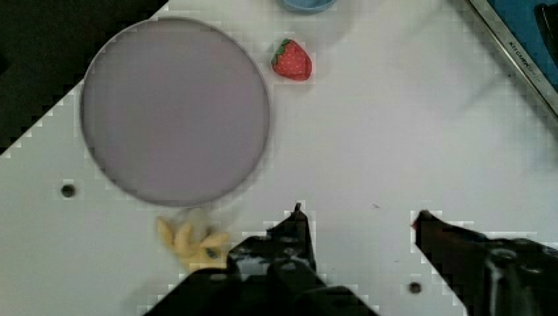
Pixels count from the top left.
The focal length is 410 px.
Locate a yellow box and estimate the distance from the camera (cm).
I can't find the yellow box in this picture.
